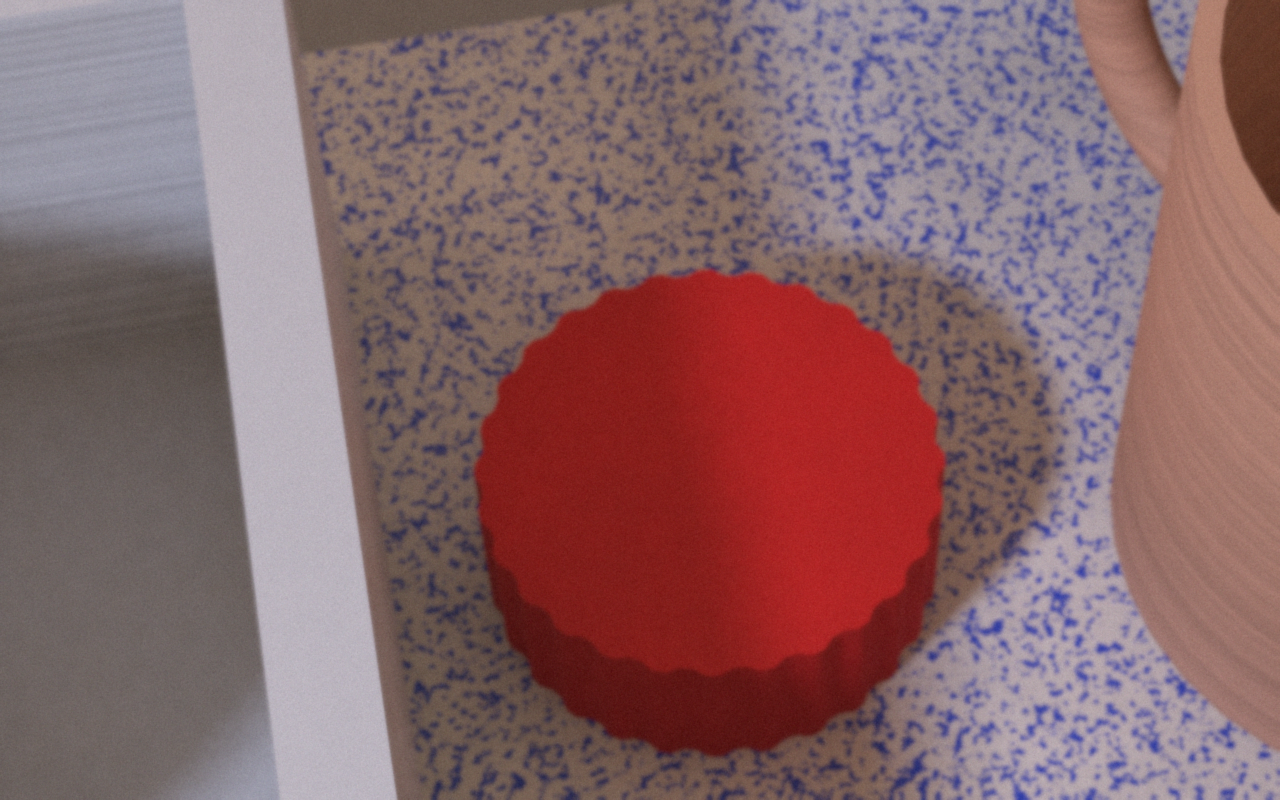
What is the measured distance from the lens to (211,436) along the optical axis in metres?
0.422

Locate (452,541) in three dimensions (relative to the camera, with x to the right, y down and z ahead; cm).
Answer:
(-2.5, 1.9, 41.5)

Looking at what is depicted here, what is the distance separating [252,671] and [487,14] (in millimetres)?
115

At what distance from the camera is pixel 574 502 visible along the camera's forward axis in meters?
0.390

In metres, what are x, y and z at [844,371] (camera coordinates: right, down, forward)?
(0.027, -0.004, 0.399)

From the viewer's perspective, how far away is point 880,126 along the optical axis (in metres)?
0.449

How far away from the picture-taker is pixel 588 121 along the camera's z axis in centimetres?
45.1

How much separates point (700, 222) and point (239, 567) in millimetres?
84

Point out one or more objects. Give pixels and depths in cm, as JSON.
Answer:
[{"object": "cap", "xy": [711, 511], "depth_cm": 38.9}]

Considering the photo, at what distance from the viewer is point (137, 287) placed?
16.56 inches

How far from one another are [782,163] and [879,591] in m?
0.087

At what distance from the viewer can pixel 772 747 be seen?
39.6 cm

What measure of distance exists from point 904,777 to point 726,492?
0.143 feet

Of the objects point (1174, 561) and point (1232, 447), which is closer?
point (1232, 447)

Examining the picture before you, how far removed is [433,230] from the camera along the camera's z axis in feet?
1.451

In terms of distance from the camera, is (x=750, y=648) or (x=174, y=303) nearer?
(x=750, y=648)

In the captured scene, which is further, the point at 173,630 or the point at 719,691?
the point at 173,630

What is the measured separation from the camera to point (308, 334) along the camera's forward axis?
0.344 meters
